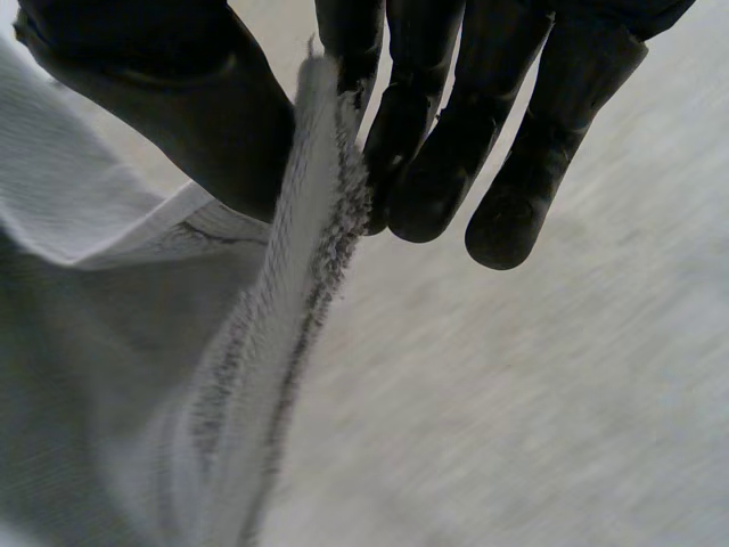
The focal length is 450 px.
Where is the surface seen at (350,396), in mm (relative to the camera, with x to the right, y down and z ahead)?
(-13, 164, 584)

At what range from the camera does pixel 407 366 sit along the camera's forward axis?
57.6 centimetres

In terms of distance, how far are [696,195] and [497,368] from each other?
1.053ft

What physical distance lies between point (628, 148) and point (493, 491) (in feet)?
1.503

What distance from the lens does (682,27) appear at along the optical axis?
1.937 ft

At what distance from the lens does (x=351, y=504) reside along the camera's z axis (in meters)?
0.555

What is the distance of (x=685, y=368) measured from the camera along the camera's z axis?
0.503m

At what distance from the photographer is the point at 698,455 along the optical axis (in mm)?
483

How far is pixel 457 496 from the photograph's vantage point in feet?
1.738

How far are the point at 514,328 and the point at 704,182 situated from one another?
0.955 feet

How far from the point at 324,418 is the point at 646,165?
1.716 feet

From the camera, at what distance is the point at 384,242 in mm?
618

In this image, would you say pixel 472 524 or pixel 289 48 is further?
pixel 289 48

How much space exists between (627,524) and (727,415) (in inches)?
6.38

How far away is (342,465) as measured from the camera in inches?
22.34

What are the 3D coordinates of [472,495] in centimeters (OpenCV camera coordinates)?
(13.2, 26.6, 52.7)

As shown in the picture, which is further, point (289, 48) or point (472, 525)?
point (289, 48)

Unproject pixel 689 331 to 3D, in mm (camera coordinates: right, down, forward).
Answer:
(378, 70, 511)

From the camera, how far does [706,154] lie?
21.57 inches

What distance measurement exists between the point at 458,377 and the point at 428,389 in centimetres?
4.0

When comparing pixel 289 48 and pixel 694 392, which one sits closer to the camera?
pixel 694 392
